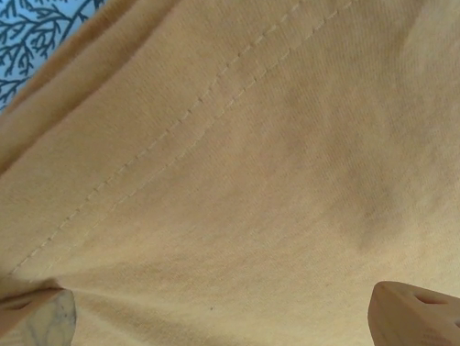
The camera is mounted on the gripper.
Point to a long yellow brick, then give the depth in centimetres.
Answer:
No long yellow brick visible.
From the tips of the fingers, how far forward along the approach axis is the fabric @ [271, 131]?
Answer:
1.3 centimeters.
